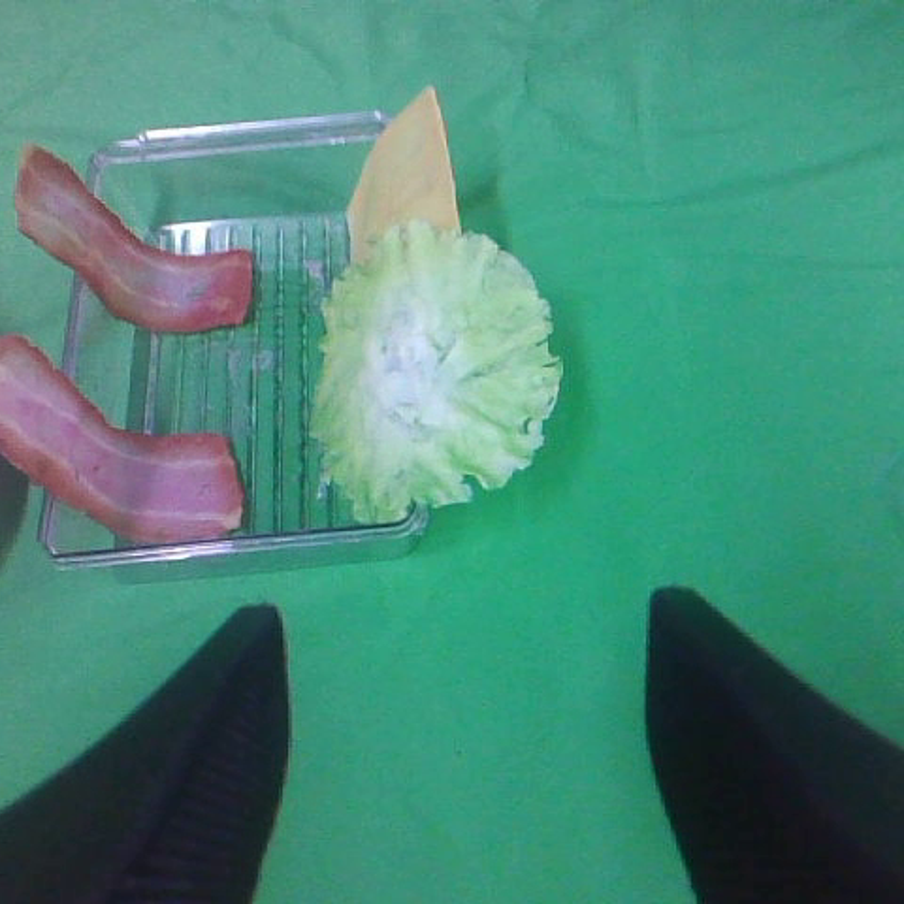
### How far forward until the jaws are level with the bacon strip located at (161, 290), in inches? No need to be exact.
About 12 inches.

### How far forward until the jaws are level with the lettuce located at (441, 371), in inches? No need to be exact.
About 9 inches.

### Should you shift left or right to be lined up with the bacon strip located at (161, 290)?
Left.

